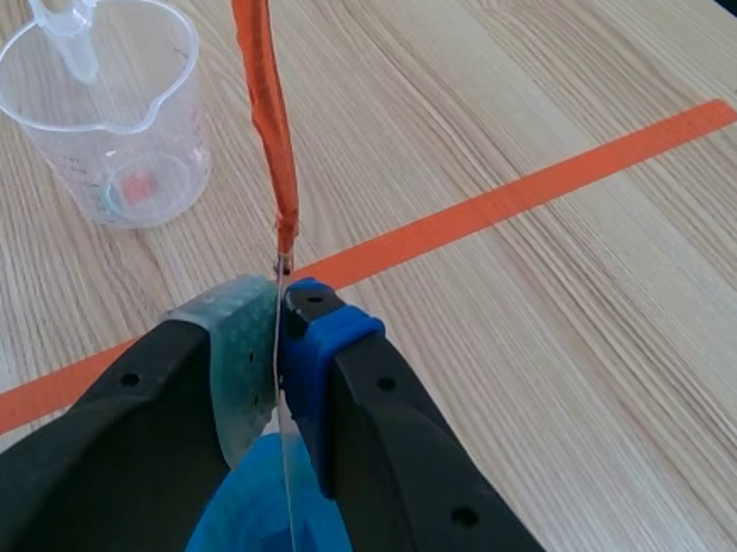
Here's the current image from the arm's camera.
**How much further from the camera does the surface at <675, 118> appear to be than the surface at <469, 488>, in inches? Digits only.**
12.5

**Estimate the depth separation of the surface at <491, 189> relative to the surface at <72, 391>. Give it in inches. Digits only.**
2.5

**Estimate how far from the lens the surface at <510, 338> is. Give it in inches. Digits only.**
12.3

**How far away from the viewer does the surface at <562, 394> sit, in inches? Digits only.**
11.7

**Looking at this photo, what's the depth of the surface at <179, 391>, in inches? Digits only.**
3.6

